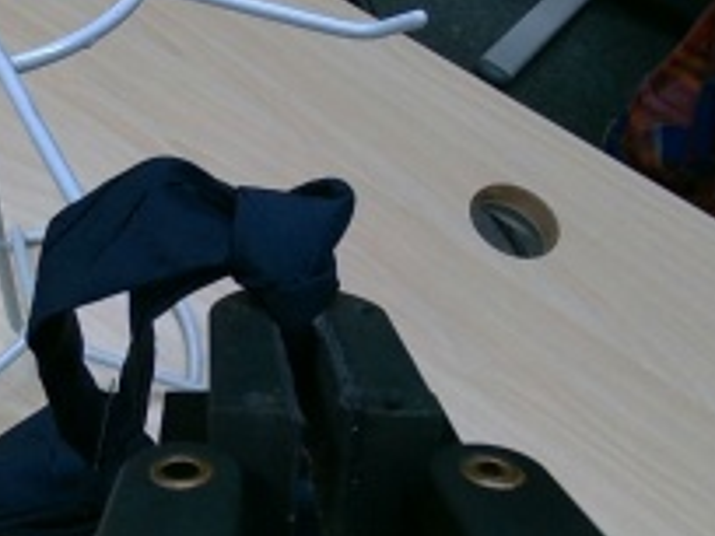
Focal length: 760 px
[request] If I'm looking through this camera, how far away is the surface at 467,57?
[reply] 149.3 cm.
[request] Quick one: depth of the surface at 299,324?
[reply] 10.1 cm.
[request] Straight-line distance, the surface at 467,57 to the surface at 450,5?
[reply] 15.0 cm.
